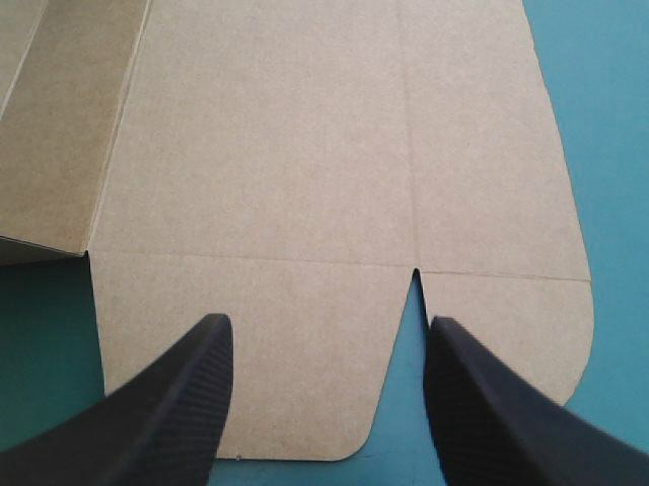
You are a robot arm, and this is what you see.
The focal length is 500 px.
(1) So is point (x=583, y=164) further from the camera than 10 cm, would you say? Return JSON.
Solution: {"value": true}
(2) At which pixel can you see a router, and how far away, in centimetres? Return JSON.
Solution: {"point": null, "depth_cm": null}
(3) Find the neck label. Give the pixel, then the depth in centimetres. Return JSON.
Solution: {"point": null, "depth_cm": null}
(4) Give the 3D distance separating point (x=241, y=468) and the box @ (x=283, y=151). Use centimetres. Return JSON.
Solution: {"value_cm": 18.1}
